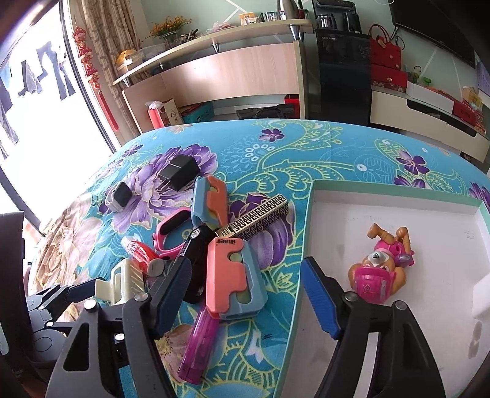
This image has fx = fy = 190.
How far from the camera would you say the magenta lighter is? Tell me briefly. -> Maybe 0.115 metres.
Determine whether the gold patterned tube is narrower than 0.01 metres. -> no
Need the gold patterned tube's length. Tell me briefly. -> 0.069 metres end to end.
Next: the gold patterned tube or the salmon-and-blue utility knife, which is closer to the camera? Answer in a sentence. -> I'd say the salmon-and-blue utility knife.
